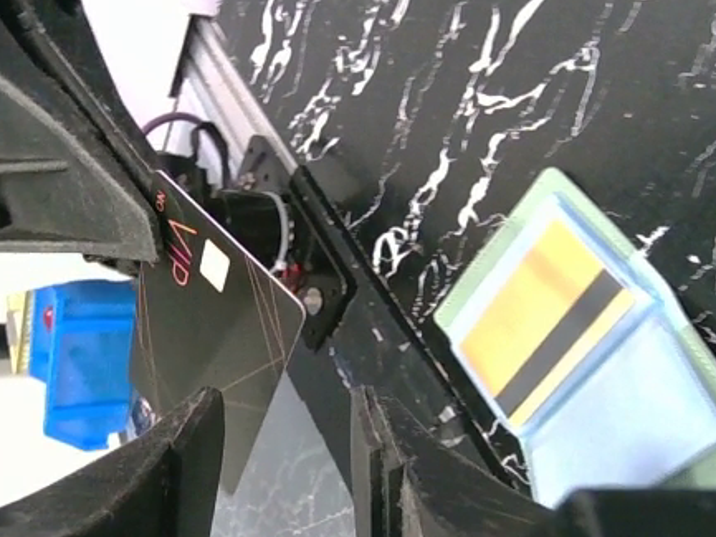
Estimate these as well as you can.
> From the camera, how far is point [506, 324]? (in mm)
approximately 313 mm
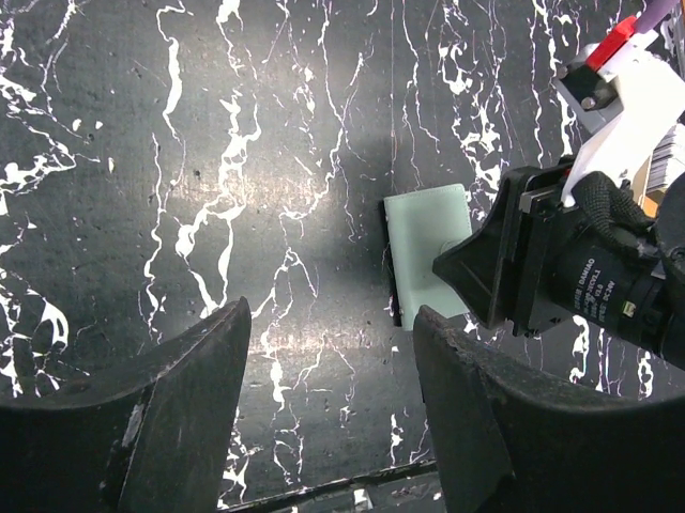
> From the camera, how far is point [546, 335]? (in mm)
approximately 397 mm
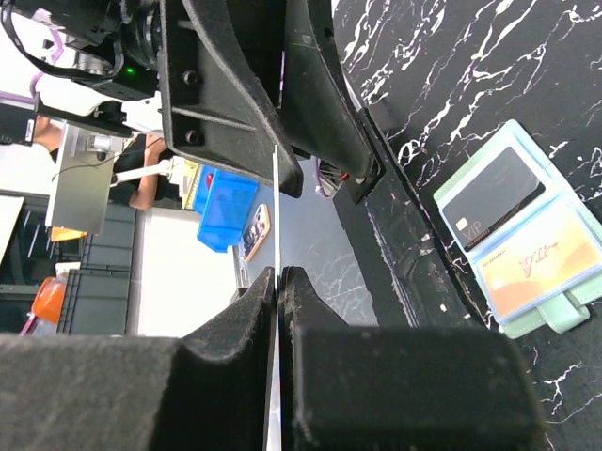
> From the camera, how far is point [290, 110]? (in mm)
approximately 212 mm
